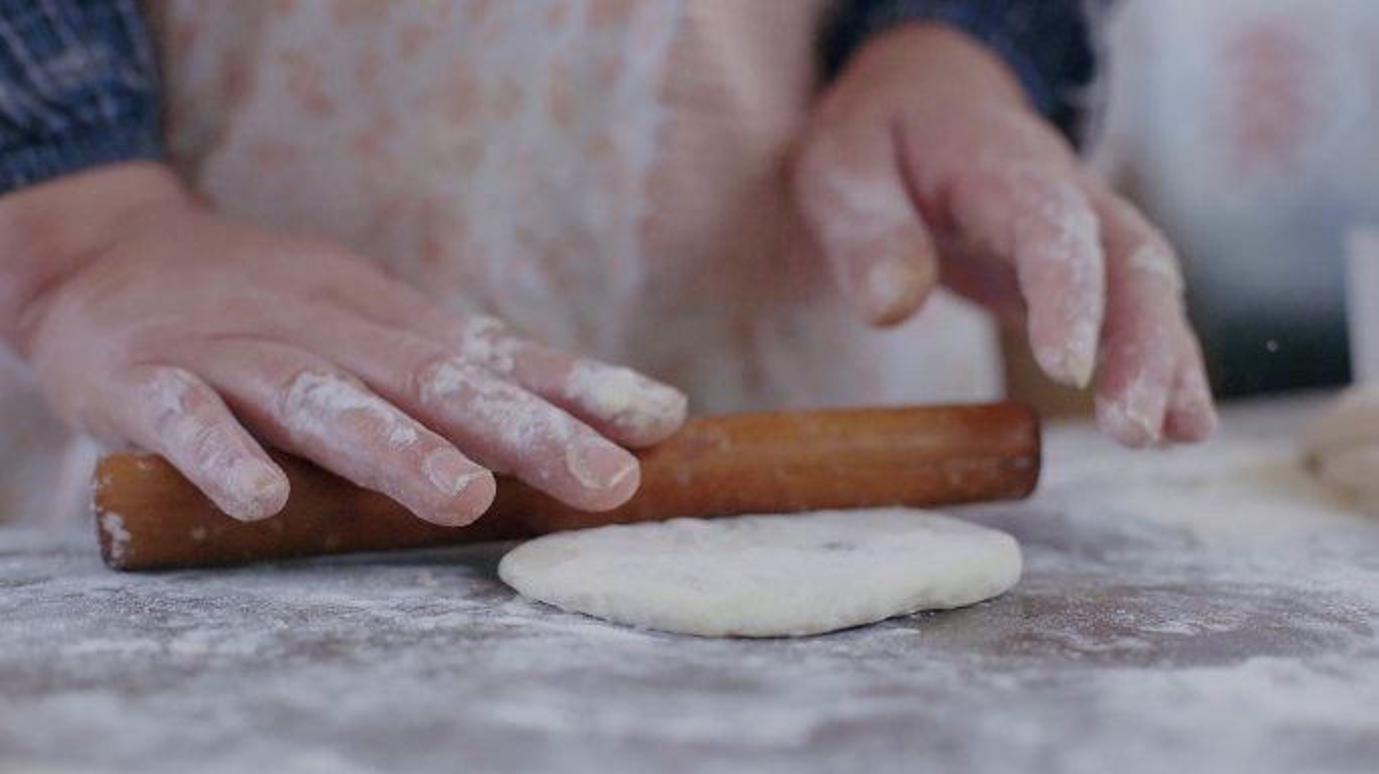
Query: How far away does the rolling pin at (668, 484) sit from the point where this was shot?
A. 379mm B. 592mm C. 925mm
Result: A
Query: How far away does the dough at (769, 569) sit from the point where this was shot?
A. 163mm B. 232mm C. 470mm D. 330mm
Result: D
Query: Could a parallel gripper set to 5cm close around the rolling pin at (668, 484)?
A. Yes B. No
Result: A
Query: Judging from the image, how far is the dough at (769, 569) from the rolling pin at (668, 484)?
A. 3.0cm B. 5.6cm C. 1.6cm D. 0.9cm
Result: B
